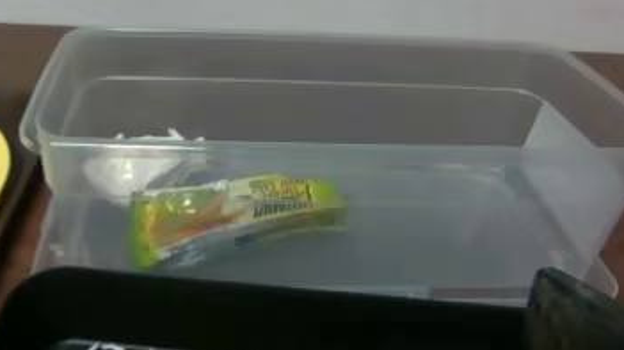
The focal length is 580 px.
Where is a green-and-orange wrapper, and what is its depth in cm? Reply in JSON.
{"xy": [239, 217], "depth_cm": 31.8}
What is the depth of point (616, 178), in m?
0.28
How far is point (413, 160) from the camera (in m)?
0.29
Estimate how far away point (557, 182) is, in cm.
30.0
